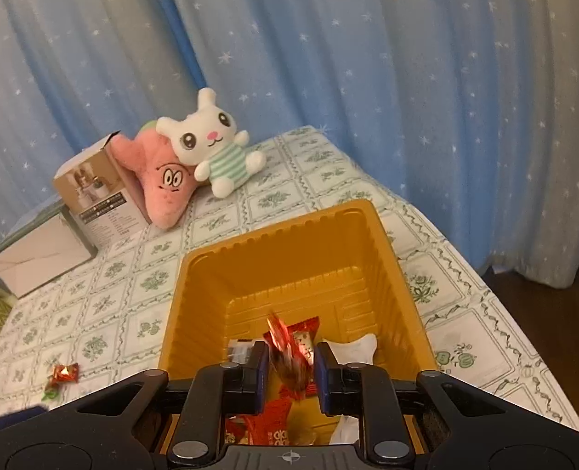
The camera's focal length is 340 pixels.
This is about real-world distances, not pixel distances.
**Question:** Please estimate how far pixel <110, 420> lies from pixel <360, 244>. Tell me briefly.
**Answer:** Roughly 32.1 centimeters in a straight line.

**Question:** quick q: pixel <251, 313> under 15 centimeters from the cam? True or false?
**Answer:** false

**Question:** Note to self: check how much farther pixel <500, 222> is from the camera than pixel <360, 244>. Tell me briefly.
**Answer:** 64.7 centimeters more distance.

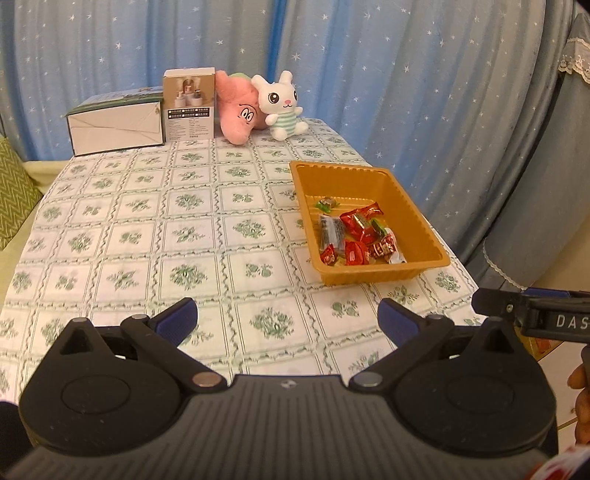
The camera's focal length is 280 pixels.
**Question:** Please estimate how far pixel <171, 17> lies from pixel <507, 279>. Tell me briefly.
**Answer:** Roughly 180.9 centimeters in a straight line.

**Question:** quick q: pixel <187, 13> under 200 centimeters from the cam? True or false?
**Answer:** true

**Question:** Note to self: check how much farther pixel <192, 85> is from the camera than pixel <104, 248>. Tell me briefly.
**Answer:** 21.0 centimeters more distance.

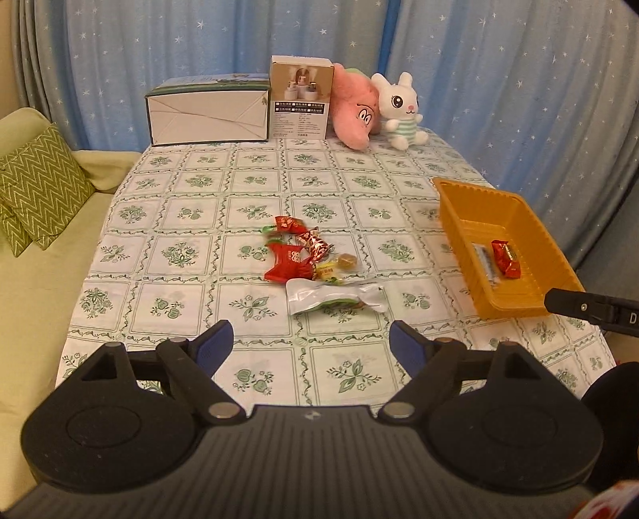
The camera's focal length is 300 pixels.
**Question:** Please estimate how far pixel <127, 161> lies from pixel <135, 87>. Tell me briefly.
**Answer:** Roughly 29.6 centimeters in a straight line.

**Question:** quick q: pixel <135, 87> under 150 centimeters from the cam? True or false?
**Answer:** true

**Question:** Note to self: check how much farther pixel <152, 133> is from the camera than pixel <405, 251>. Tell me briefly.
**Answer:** 13.9 centimeters more distance.

